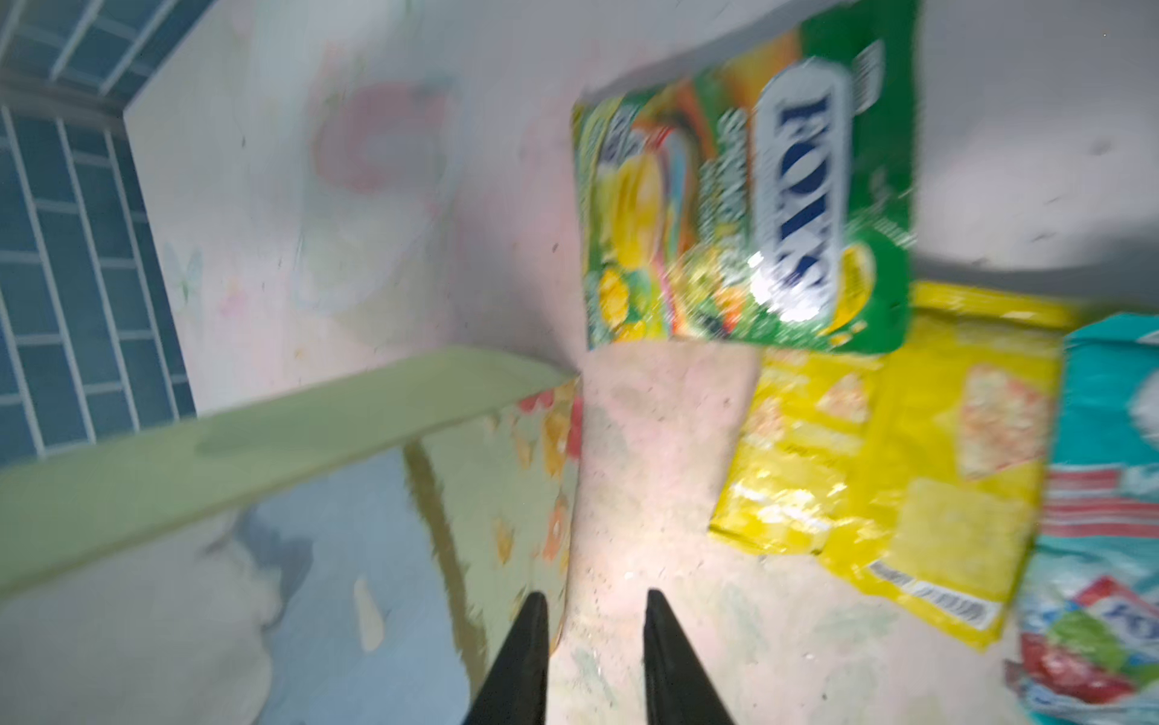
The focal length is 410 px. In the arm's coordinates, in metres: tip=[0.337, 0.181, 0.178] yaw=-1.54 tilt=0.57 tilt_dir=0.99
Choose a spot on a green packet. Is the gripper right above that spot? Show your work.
Green packet: pixel (746, 167)
Going straight down, the gripper lands at: (718, 430)
Offset right in the picture ≈ 0.013 m
Offset up in the picture ≈ 0.124 m
Picture right, in the arm's axes = (cos(yaw), sin(yaw)) = (cos(-1.54), sin(-1.54)) = (0.031, -1.000)
Picture up, in the arm's axes = (-sin(yaw), cos(yaw)) = (1.000, 0.031)
Move = offset right × picture right + offset up × picture up = 0.013 × (0.031, -1.000) + 0.124 × (1.000, 0.031) = (0.124, -0.009) m
Goal = tip + move = (0.337, 0.181) + (0.124, -0.009) = (0.461, 0.172) m
Length of the move = √(0.124² + (-0.009)²) = 0.124 m
Lined up (within 0.02 m)? 0.124 ≥ 0.02, so no
